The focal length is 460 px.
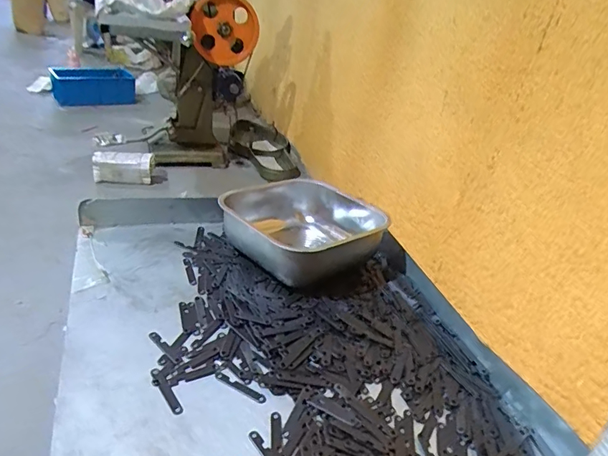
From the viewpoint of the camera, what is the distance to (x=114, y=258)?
54.8 cm

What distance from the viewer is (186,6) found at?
2.037 metres

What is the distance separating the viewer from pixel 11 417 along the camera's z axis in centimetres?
141.9

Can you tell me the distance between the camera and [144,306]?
0.492 metres

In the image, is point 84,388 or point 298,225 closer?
point 84,388

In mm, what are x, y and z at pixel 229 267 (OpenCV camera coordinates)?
(-91, 48, 566)

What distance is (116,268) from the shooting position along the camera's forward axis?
528 millimetres

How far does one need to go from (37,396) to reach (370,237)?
1417 mm

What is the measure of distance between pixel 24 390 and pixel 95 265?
123.2 centimetres

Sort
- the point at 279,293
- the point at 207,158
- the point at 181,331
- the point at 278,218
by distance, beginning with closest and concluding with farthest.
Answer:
1. the point at 181,331
2. the point at 279,293
3. the point at 278,218
4. the point at 207,158

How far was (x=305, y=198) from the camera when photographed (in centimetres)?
67.7

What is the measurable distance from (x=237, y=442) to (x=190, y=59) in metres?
2.170

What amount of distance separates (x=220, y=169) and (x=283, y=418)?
2.442 m

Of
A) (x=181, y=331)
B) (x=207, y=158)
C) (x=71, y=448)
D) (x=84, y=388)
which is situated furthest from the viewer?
(x=207, y=158)

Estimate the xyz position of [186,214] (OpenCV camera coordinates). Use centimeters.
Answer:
(-16.3, -1.8, 64.4)

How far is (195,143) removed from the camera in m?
2.653

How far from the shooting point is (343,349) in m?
0.465

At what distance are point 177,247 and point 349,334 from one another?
0.825 feet

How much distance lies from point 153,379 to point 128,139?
7.437 ft

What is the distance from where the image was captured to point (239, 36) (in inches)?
95.34

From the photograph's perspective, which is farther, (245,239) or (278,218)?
(278,218)

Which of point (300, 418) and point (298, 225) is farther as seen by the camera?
point (298, 225)

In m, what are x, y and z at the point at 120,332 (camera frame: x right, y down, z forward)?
(-0.179, 0.102, 0.453)
